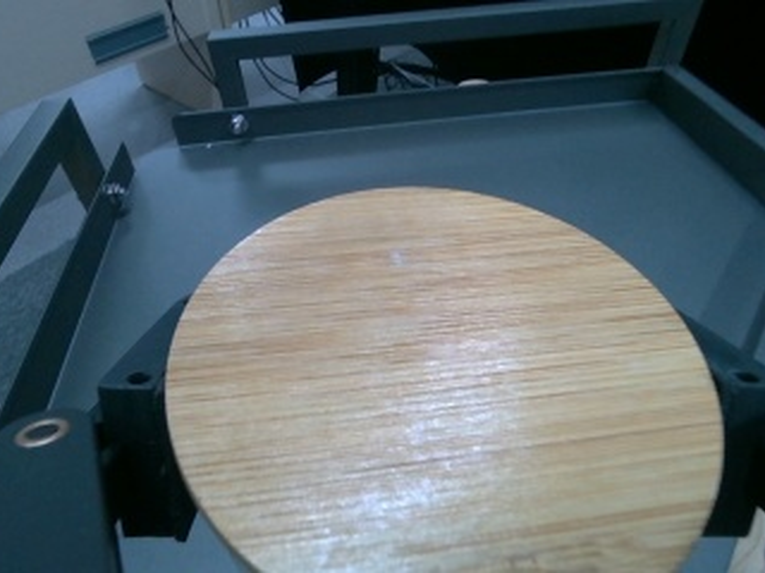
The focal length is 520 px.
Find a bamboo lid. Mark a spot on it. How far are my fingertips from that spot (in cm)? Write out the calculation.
Where the fingertips would meet: pixel (403, 316), depth ≈ 11.2 cm
Bamboo lid: pixel (443, 383), depth ≈ 6.7 cm
Forward = object depth - fingertip depth = 6.7 - 11.2 = -4.5 cm
Right of the fingertips ≈ 0.1 cm
Down from the fingertips ≈ 0.6 cm
Distance = √(forward² + right² + down²) = √((-4.5)² + 0.1² + 0.6²) = 4.5 cm
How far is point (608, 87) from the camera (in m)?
0.289
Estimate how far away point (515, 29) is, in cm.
27.4
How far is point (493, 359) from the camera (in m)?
0.069
